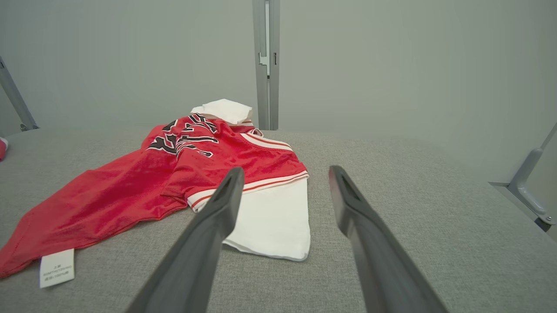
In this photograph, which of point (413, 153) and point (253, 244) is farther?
point (413, 153)

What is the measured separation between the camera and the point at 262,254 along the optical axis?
21.3 centimetres

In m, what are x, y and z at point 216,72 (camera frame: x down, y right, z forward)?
(-0.279, -0.201, 0.716)

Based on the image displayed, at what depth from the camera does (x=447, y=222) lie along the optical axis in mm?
257

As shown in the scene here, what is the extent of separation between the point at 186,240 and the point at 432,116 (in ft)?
2.894

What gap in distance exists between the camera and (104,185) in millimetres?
252

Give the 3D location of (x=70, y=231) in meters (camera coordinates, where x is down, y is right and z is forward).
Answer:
(0.077, -0.212, 0.213)

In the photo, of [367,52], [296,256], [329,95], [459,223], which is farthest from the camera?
[329,95]

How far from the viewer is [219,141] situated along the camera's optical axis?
372 mm

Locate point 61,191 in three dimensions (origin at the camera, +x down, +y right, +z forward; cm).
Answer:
(4.3, -26.3, 25.3)

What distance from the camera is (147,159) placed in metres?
0.289

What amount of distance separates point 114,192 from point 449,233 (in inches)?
15.65

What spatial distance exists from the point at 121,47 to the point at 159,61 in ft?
0.447

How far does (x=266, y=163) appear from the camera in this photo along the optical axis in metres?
0.328

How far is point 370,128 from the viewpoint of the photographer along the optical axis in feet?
2.523

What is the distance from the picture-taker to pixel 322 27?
0.631 m

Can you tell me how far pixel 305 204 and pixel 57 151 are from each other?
0.466 m

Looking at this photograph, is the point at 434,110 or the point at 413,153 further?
the point at 434,110

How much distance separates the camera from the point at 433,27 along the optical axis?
598 millimetres

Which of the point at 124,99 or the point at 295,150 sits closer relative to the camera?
the point at 295,150

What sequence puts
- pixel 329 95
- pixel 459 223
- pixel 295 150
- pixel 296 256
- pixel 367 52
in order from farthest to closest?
1. pixel 329 95
2. pixel 367 52
3. pixel 295 150
4. pixel 459 223
5. pixel 296 256

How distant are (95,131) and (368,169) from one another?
57.6 cm

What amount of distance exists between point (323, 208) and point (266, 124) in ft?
1.875
